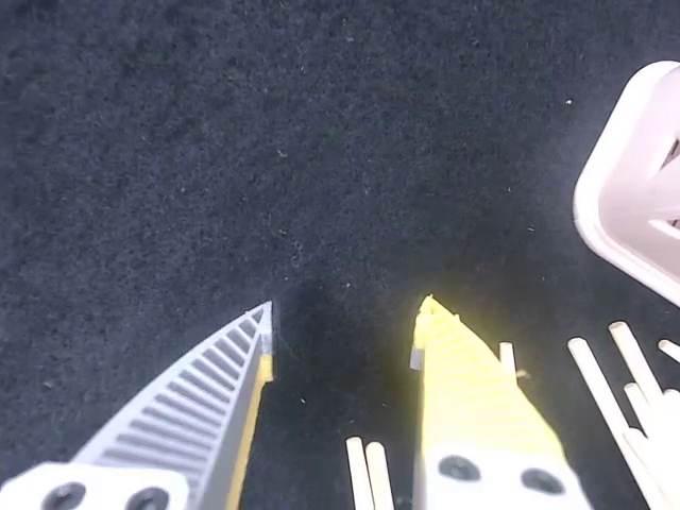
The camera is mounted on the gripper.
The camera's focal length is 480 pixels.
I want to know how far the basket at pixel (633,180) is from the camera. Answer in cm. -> 14.5 cm from the camera.
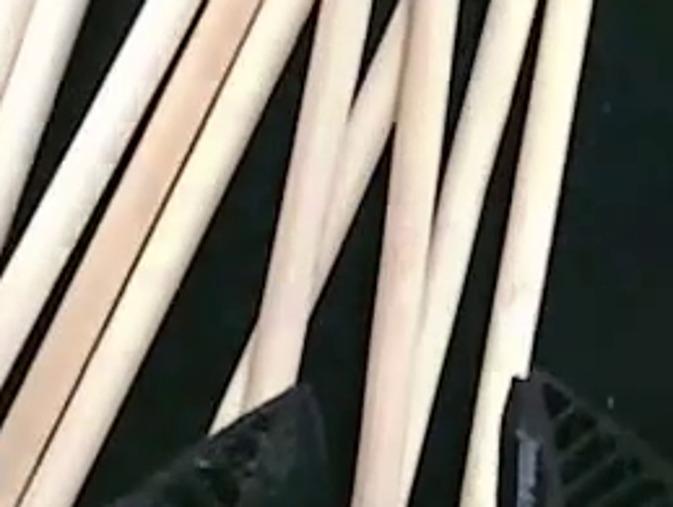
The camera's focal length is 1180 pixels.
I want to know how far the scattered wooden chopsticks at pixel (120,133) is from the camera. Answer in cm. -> 14.9 cm from the camera.
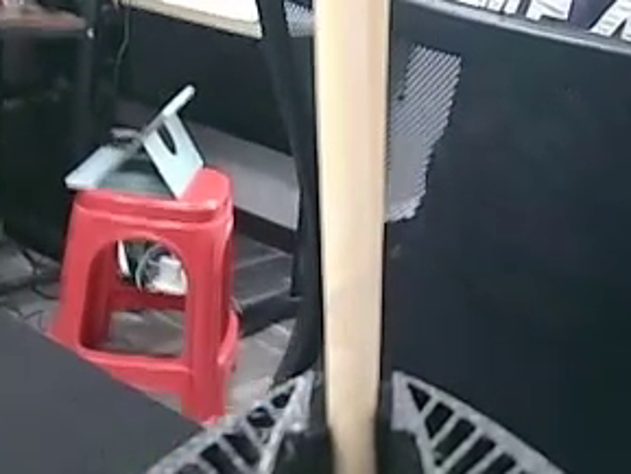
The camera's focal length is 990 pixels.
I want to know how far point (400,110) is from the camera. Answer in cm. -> 64.5 cm from the camera.
